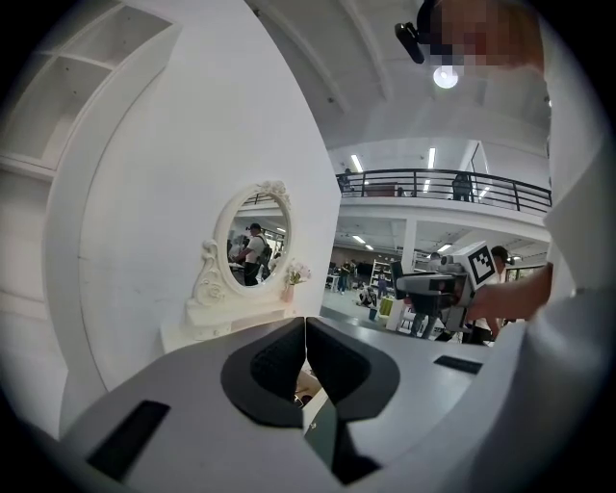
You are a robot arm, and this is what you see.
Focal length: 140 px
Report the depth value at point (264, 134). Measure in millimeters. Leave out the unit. 710
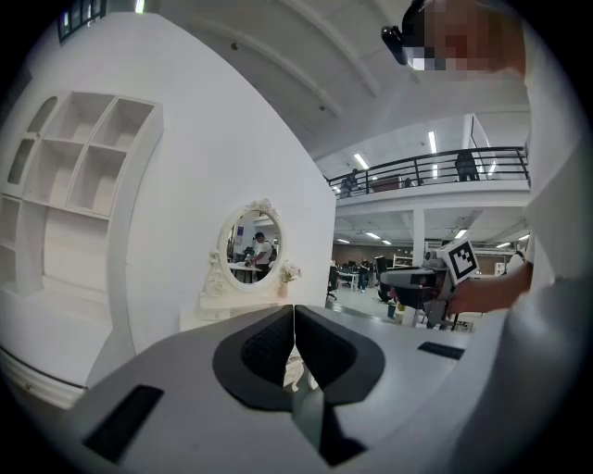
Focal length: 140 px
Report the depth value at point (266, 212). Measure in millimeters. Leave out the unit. 1054
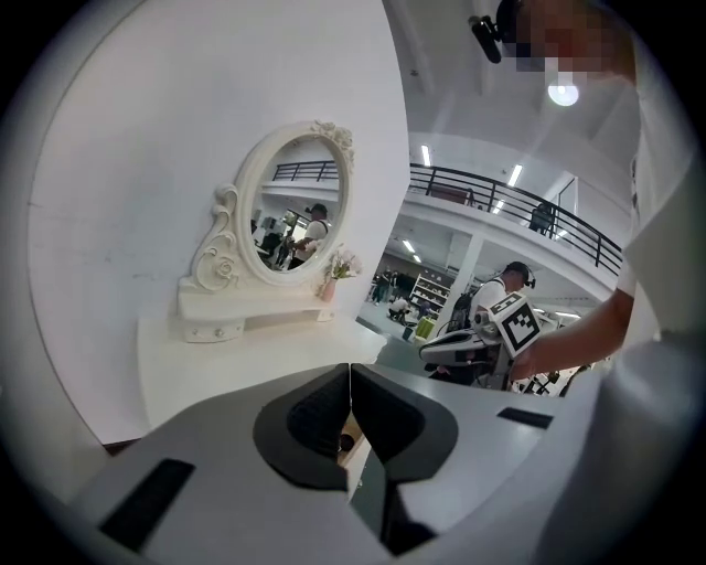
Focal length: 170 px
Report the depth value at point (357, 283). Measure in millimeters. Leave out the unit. 1279
